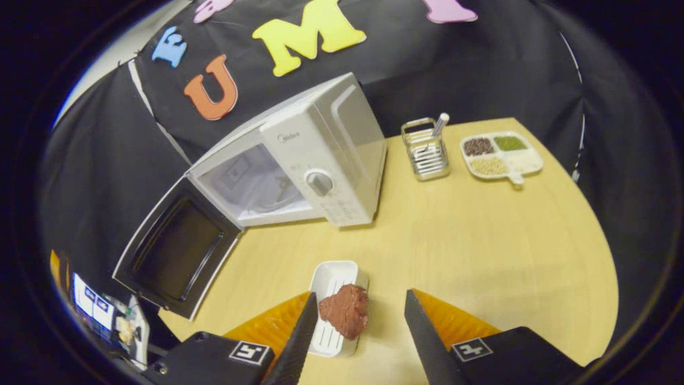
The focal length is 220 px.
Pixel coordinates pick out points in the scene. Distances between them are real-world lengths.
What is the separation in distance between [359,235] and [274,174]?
412 mm

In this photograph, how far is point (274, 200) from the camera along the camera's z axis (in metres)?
0.516

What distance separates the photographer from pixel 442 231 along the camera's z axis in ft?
0.970

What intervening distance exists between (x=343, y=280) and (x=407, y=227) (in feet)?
0.463

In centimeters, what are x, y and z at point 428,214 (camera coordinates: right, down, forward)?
(14.4, 4.0, 33.4)

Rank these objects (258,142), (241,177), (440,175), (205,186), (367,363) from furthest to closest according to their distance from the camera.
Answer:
1. (241,177)
2. (205,186)
3. (440,175)
4. (258,142)
5. (367,363)

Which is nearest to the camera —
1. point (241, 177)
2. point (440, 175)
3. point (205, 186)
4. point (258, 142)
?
point (258, 142)

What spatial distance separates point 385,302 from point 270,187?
0.481 metres

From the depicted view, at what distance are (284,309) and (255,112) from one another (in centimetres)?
82.2

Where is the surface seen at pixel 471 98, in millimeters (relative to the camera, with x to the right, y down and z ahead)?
(387, -340, 511)

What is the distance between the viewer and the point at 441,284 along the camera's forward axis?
23.0 cm

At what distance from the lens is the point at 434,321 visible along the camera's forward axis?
8.9cm

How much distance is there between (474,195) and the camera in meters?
0.316

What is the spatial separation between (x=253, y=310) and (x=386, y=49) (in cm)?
79.5

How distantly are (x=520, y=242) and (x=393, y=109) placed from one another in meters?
0.554

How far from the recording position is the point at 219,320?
33.6 cm

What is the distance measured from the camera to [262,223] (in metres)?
0.517

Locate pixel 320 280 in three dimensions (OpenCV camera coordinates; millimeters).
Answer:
(-31, 139, 275)

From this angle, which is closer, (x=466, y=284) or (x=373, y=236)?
(x=466, y=284)

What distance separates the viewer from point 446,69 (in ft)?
1.557

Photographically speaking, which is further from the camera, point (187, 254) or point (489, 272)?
point (187, 254)

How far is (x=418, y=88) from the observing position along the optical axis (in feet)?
1.792

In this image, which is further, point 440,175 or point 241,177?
point 241,177
